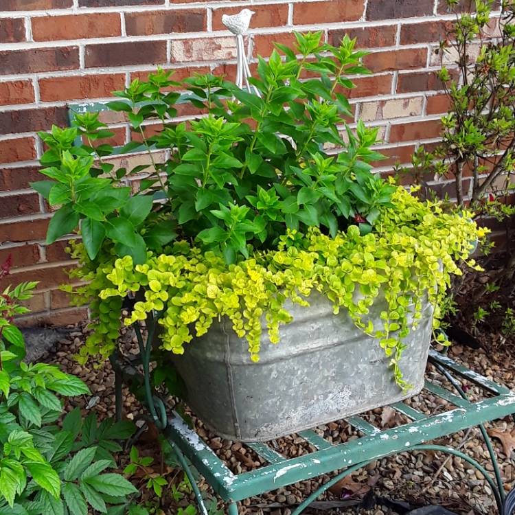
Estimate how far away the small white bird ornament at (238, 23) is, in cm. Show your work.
Edges: (221, 19), (251, 19)
Physical span ≈ 6.8 cm
Span in the image = 251 − 221 = 30 px
Focal length ≈ 700 px
Distance from the camera = focal length × physical span / span in the image = 700 × 6.8 / 30 = 158.7 cm
